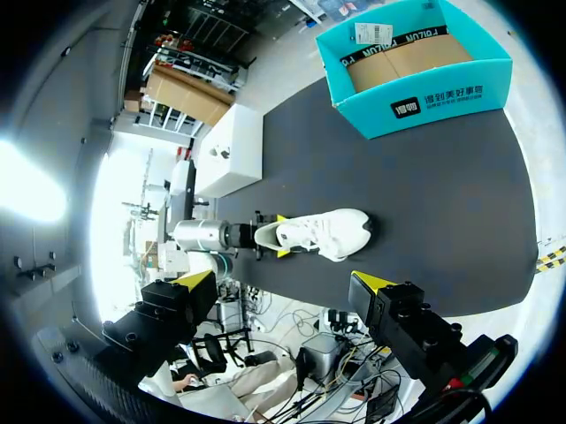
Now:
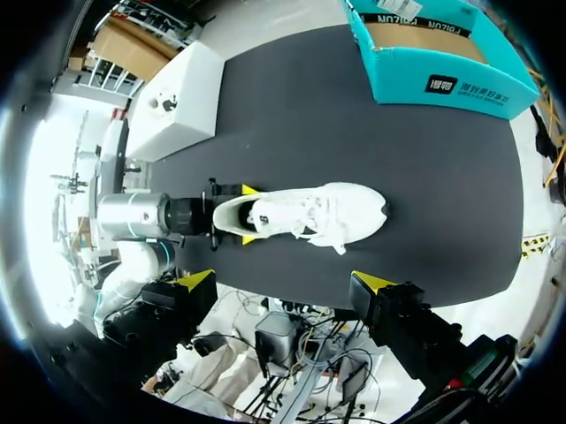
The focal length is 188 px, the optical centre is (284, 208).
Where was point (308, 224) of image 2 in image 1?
[312, 239]
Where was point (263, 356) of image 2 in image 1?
[302, 371]
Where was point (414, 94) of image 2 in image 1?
[390, 123]
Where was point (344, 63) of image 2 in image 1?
hidden
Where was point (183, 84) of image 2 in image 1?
[232, 141]
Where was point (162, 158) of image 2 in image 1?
[225, 195]
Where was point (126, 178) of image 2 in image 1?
[196, 211]
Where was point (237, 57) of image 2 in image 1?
[273, 111]
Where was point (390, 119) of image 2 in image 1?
[378, 151]
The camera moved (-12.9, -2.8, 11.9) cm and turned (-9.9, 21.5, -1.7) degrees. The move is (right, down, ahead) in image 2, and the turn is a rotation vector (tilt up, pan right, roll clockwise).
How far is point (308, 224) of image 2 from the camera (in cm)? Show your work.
Same point in image 1: (312, 239)
Lens distortion: small
Without the rotation = (312, 239) rotated by (9.9, -21.5, 1.7) degrees = (240, 206)
Shift in x = 240 − 308 = -68 px
Pixels from centre = 240 − 284 = -44 px
Depth = (focal length × move right − pixels from centre × move ahead) ÷ shift = (188 × (-12.9) − (-44) × 11.9) ÷ (-68) = (-2425.2 − (-523.6)) ÷ (-68) = -1901.6 ÷ (-68) = 28.0 cm
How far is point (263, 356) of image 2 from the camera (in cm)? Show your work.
Same point in image 1: (302, 371)
Lens distortion: too large to triangulate
Depth by eye ≈ 81.5 cm
